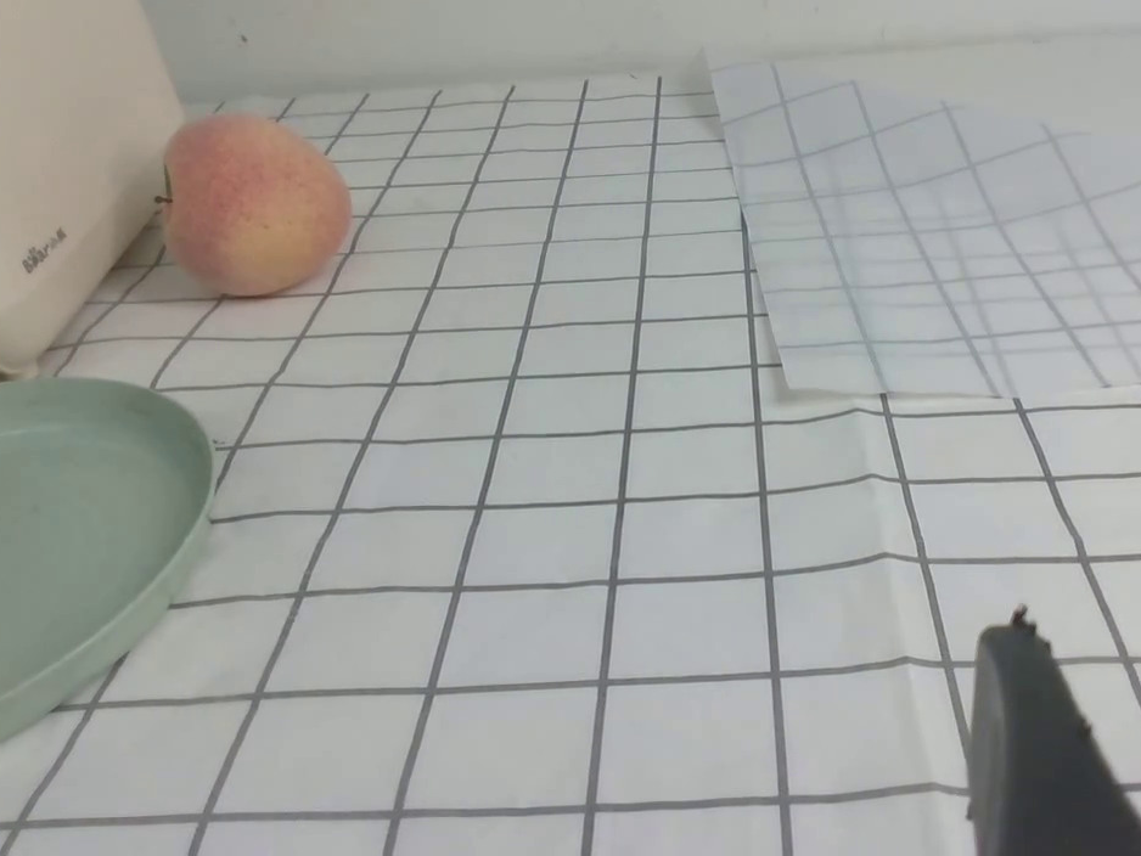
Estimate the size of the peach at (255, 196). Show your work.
Physical span ~ 7.8 cm
Endpoints: (255, 116), (255, 294)
Span in the image = 294 - 116 = 178 px
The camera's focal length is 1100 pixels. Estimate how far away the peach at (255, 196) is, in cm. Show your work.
Distance from the camera = focal length * physical span / span in the image = 1100 * 7.8 / 178 = 48.2 cm
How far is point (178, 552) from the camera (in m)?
0.354
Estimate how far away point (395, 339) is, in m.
0.469
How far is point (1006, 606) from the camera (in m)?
0.316
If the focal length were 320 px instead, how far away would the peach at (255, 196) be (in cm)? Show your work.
Distance from the camera = focal length * physical span / span in the image = 320 * 7.8 / 178 = 14.0 cm
